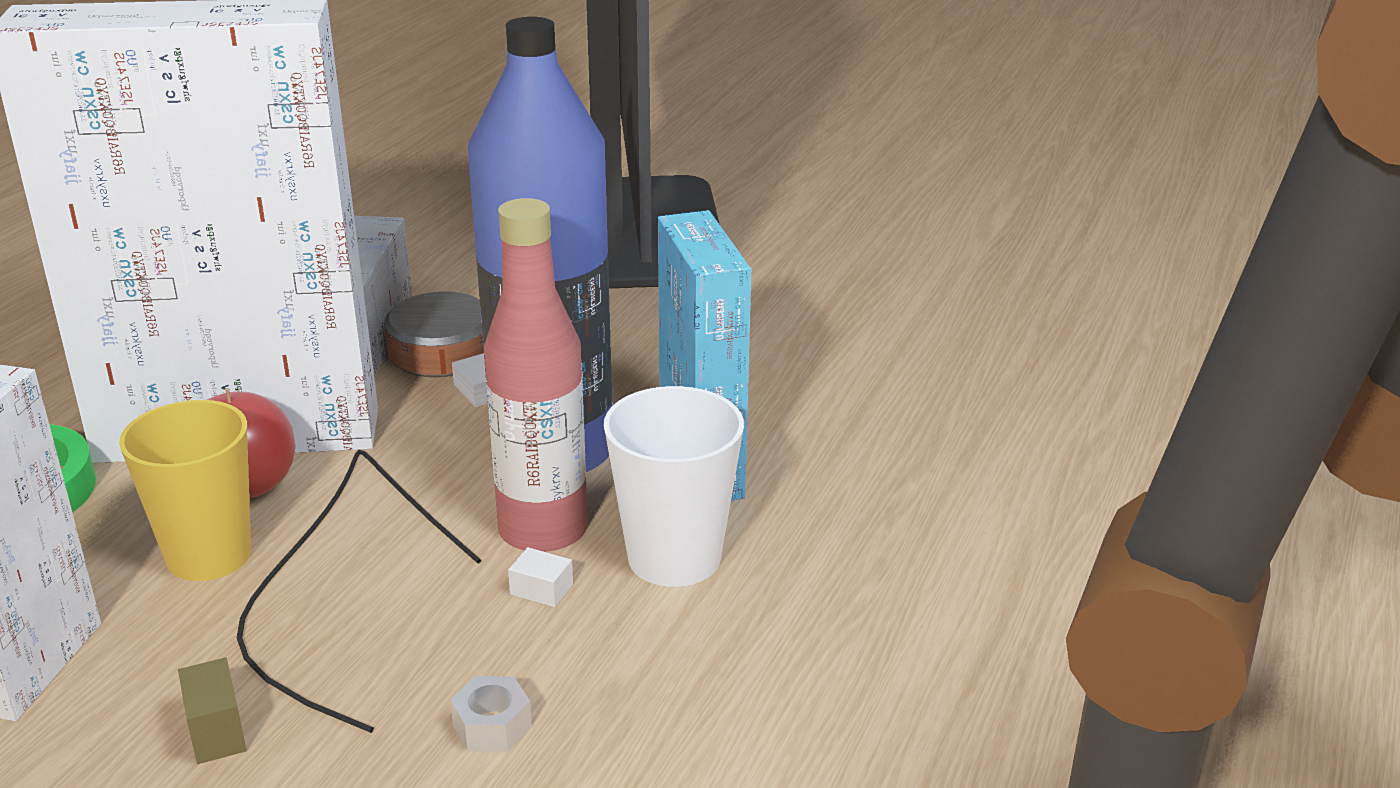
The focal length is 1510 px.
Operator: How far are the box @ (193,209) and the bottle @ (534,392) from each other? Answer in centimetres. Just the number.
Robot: 26.2
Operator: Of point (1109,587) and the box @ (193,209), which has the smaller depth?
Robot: point (1109,587)
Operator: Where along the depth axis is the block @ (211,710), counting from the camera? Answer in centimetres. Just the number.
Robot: 81.0
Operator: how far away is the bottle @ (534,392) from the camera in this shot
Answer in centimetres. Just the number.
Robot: 92.0
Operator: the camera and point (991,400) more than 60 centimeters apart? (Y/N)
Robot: Y
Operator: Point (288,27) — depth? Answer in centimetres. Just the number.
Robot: 92.0
